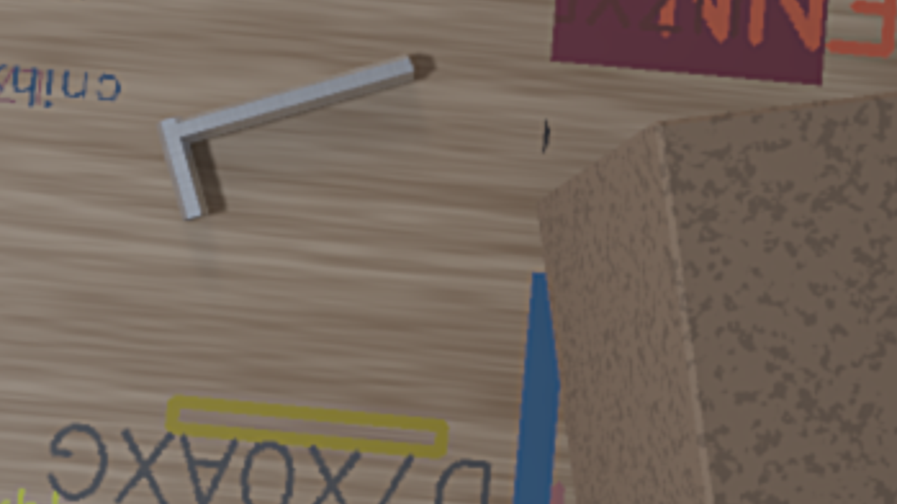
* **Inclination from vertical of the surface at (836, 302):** 90°
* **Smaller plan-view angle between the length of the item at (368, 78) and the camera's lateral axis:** 16°
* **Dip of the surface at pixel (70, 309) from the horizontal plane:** 0°
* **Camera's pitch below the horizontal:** 84°
